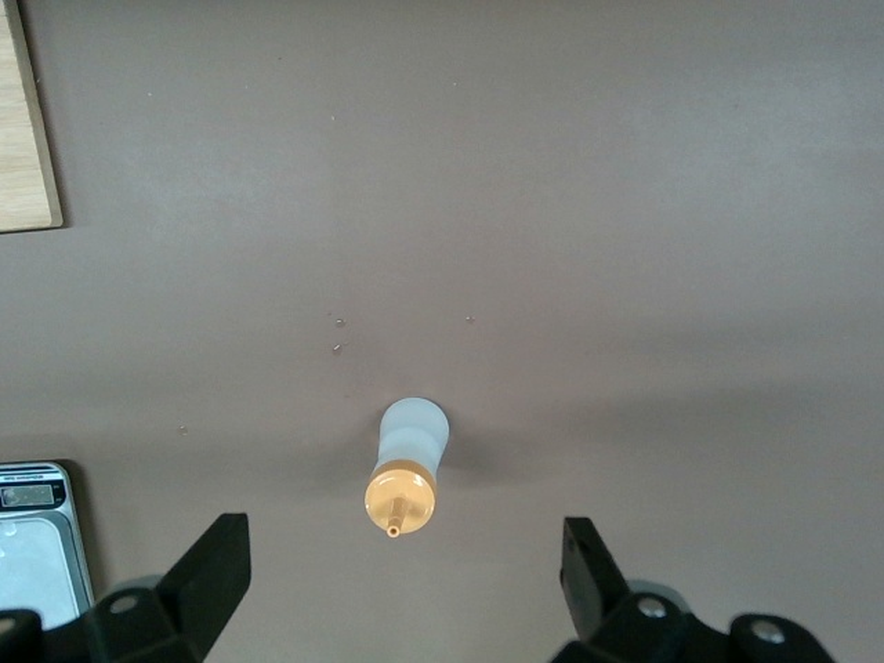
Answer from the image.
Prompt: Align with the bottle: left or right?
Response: I'd say left.

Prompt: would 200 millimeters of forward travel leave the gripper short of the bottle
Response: Yes.

